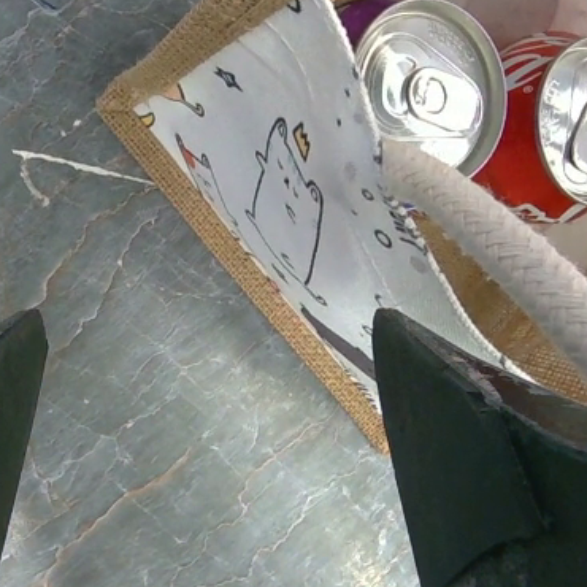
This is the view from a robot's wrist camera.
- The purple can at pixel (365, 10) sits on which side of the fingers, left or right?
- right
- If the gripper were to line up with the bag at pixel (280, 76), would it shift left or right?
- right
- Which side of the fingers is the red Coca-Cola can at pixel (576, 148) on, and how far over?
- right by 11.5 centimeters
